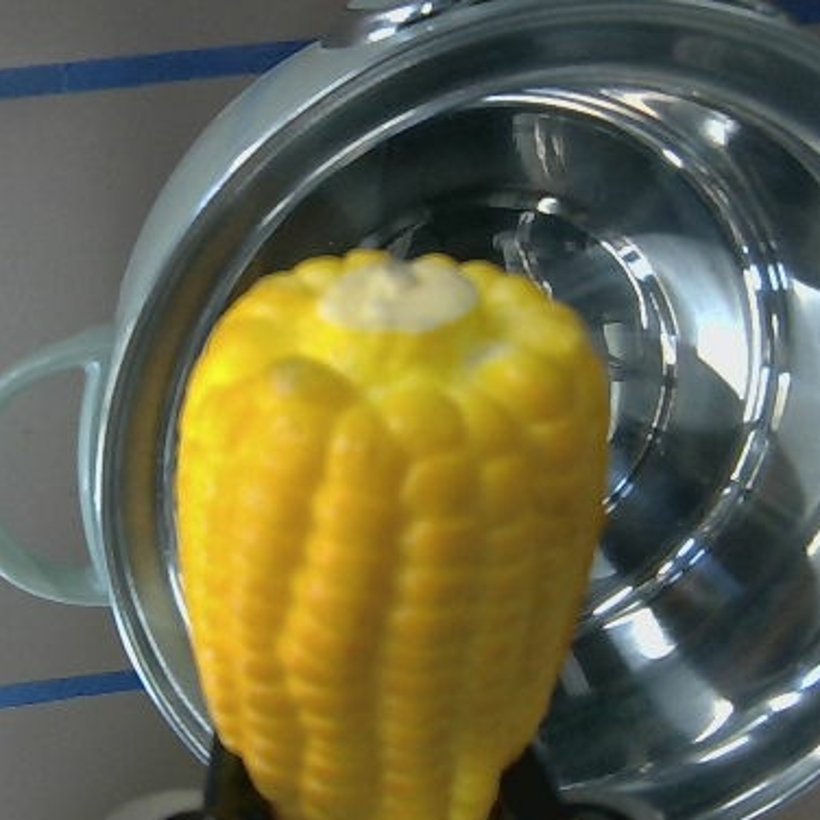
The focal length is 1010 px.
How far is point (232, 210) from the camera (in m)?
0.23
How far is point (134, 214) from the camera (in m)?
0.36
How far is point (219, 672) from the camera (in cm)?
12.3
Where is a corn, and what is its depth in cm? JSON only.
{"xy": [391, 467], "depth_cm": 9.9}
